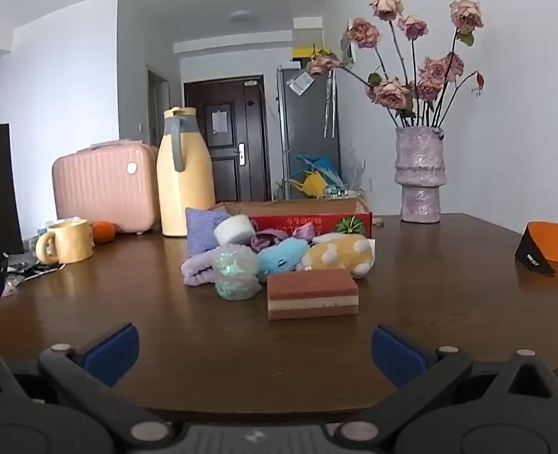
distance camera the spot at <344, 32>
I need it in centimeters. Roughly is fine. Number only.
256

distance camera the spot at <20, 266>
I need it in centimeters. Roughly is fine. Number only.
55

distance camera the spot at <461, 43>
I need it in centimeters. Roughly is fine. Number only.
86

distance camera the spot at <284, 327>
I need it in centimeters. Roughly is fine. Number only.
36

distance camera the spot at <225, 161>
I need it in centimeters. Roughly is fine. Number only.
517

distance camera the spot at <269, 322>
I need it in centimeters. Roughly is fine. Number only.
38

